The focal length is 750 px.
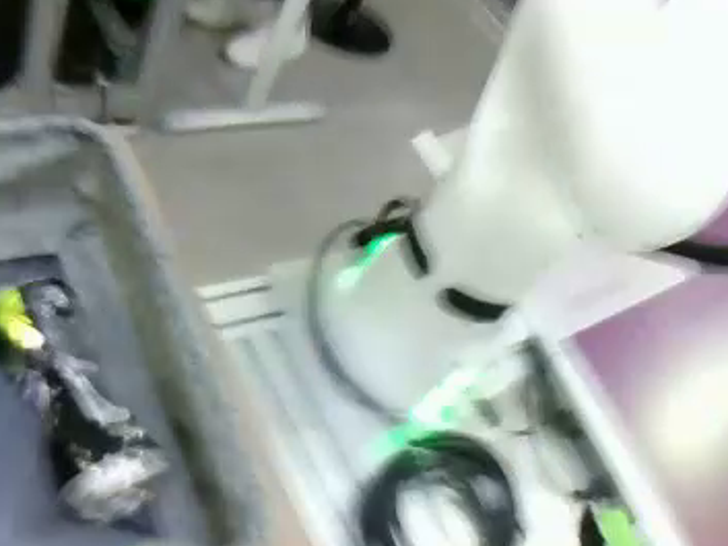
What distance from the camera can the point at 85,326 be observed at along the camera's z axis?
42.0 centimetres

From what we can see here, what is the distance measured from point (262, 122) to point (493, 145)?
1589mm

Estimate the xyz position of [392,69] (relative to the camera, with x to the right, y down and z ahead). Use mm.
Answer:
(99, -689, 2459)

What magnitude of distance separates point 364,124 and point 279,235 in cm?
57.8

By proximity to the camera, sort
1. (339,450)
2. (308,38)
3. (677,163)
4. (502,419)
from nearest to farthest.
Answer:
(677,163), (339,450), (502,419), (308,38)

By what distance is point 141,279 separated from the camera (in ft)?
1.323

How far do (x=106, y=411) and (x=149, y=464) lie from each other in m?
0.035

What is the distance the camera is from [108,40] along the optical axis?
167.4 cm

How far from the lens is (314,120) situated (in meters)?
2.103

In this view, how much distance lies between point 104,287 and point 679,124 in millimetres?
347

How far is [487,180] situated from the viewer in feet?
1.622

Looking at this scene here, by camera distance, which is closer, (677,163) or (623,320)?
(677,163)

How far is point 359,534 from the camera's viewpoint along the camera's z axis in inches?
22.20

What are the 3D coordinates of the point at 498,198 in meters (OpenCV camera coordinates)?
(0.090, -0.050, 0.494)

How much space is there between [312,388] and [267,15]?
1.861 m

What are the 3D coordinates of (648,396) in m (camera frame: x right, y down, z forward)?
(0.289, 0.120, 0.714)

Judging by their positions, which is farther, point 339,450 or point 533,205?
point 339,450

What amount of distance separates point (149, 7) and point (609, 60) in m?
1.310

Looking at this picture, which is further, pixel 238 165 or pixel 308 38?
pixel 308 38

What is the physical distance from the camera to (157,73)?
1.603m

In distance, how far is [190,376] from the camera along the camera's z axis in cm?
36.4

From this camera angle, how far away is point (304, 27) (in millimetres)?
2373

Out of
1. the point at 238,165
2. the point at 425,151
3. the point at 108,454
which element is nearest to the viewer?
the point at 108,454
